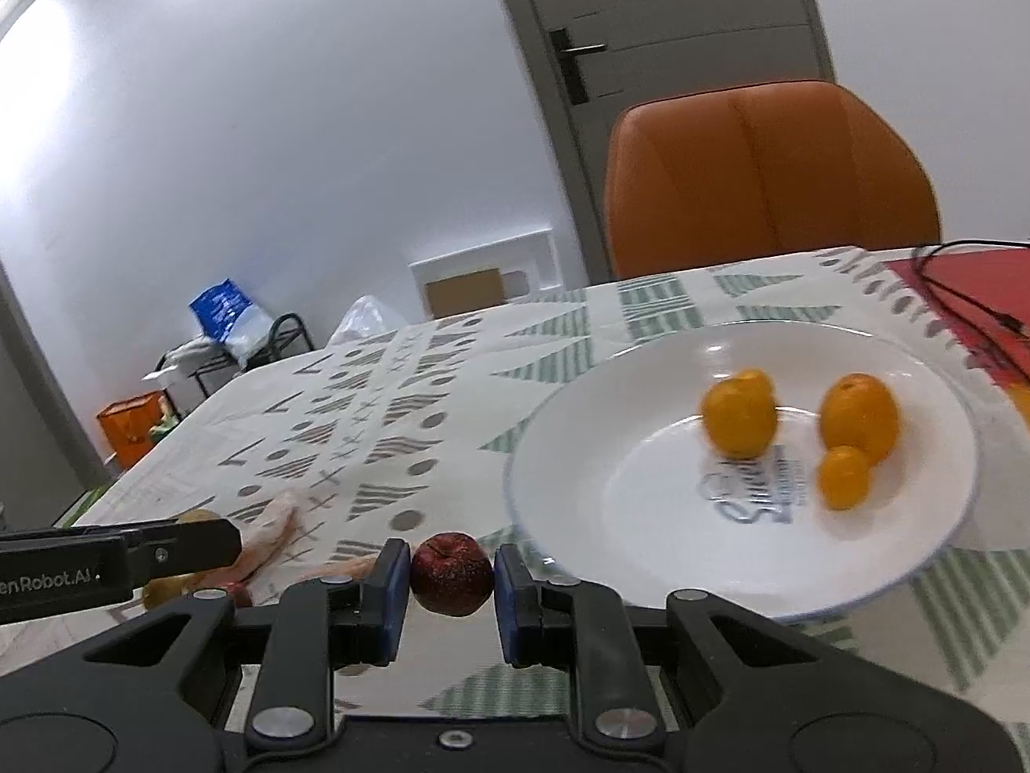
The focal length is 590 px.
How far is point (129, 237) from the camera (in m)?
1.982
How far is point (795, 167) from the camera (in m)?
0.632
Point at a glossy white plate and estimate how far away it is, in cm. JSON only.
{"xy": [596, 493], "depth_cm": 26.3}
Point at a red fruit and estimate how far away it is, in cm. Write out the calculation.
Pixel: (451, 573)
Opposite edges: (451, 532), (451, 616)
Apparent size = 616 - 532 = 84 px
Physical size ~ 1.9 cm
Depth = focal length * physical size / apparent size = 590 * 1.9 / 84 = 13.3 cm
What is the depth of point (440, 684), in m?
0.205
